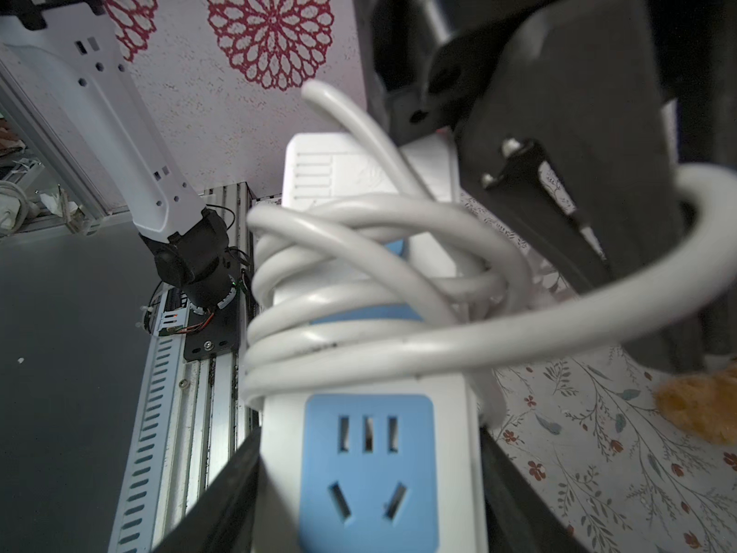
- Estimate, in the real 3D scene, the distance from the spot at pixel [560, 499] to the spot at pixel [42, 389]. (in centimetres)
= 63.2
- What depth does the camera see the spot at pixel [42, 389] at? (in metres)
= 0.410
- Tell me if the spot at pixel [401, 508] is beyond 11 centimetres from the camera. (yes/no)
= No
